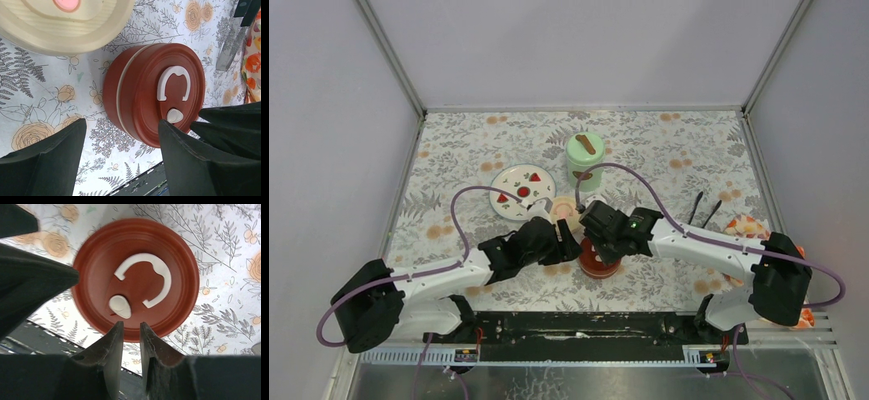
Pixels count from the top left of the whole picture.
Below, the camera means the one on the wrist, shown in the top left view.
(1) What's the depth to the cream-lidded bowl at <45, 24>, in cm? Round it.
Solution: 11 cm
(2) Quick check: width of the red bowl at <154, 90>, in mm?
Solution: 124 mm
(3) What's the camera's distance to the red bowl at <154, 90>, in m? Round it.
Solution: 0.17 m
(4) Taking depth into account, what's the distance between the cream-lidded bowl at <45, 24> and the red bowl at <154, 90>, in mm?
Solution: 108 mm
